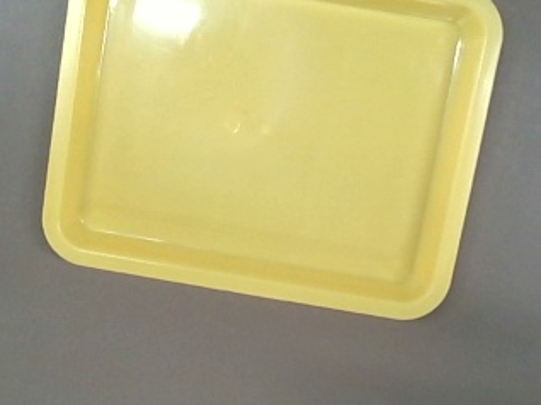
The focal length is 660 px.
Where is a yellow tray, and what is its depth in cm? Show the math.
Position in the image: (259, 119)
Edges: (59, 90), (477, 160)
Apparent span = √((477 - 59)² + (160 - 90)²) = 424 px
Physical span ≈ 33.4 cm
Distance from the camera = focal length · physical span / apparent span = 660 · 33.4 / 424 = 52.0 cm
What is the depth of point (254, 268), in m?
0.553
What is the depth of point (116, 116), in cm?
54.7
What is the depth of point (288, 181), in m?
0.549
